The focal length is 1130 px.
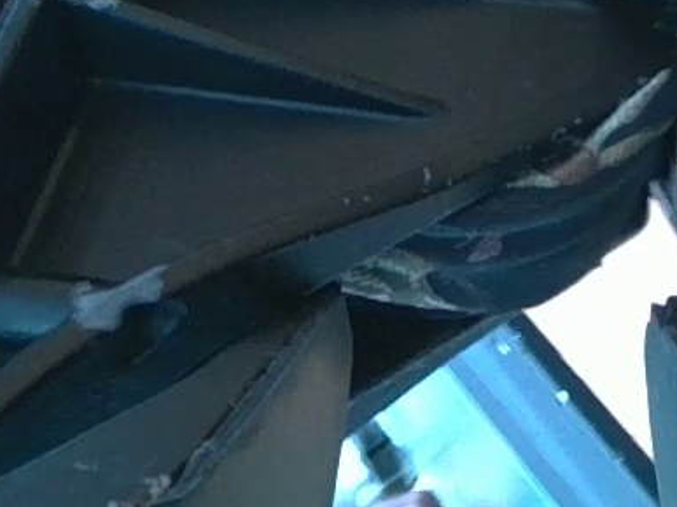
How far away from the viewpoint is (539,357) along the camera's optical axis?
0.35 m

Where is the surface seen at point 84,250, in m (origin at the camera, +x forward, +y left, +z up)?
(0.133, 0.028, 0.001)

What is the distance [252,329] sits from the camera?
131mm

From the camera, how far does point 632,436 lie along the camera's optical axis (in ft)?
1.02

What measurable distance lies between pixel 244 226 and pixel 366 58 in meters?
0.03

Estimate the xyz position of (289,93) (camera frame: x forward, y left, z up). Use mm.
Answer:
(139, 6, 20)

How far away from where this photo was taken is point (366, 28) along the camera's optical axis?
5.67 inches

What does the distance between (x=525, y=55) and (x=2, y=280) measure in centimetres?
6.7

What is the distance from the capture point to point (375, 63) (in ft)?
0.46

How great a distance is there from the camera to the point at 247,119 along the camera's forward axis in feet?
0.46

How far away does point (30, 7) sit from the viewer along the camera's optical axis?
13.4 centimetres

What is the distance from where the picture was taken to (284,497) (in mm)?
117

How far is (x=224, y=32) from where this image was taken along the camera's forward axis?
0.477ft

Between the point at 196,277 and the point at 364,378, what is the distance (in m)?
0.05

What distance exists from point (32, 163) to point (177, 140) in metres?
0.02

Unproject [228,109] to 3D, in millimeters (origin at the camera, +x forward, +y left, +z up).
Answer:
(141, 13, 18)
